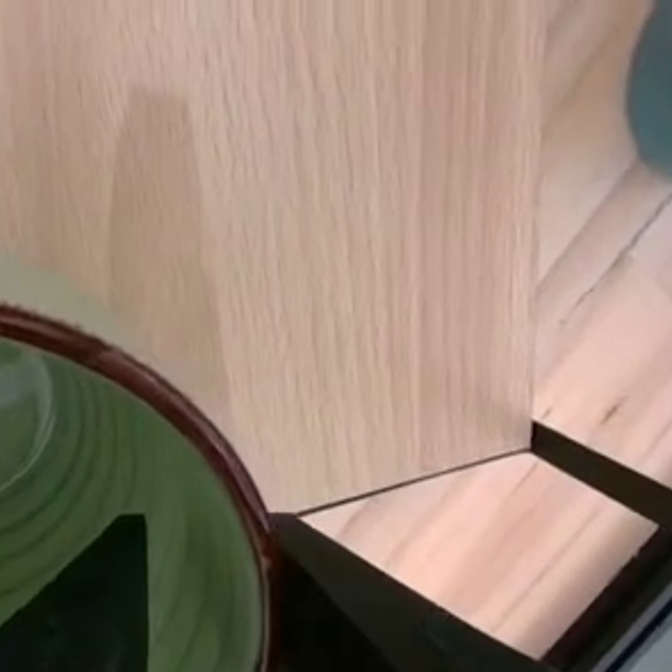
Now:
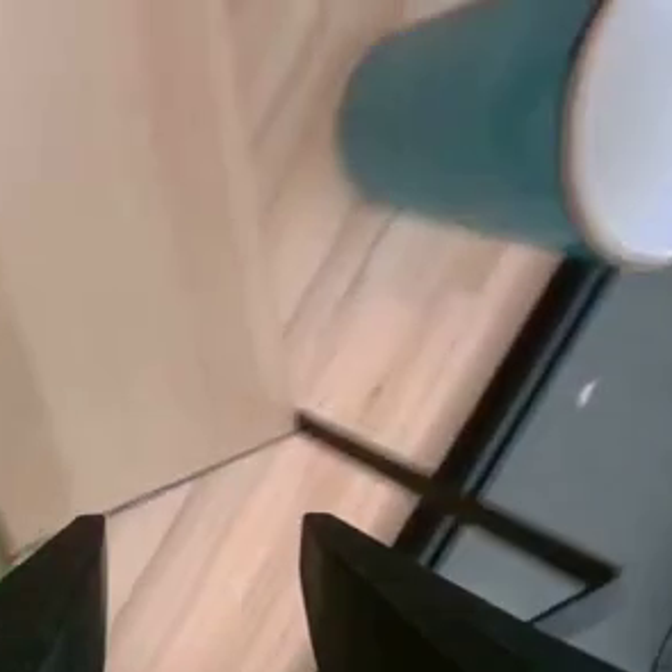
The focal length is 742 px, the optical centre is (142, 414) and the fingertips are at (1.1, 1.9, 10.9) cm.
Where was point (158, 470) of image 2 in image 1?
[347, 476]
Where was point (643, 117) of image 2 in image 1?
out of view
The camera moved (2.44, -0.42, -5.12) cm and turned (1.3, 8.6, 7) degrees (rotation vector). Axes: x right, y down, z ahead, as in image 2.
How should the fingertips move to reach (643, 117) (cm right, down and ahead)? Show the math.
In image 1: out of view, so can't triangulate
Estimated depth ≈ 22.2 cm
Right of the camera ≈ 15.2 cm
Down from the camera ≈ -9.0 cm
Offset = (right, down, depth) − fingertips = (15.2, -9.0, 22.2) − (1.1, 1.9, 10.9) = (14.1, -10.9, 11.3) cm
Between the fingers? no
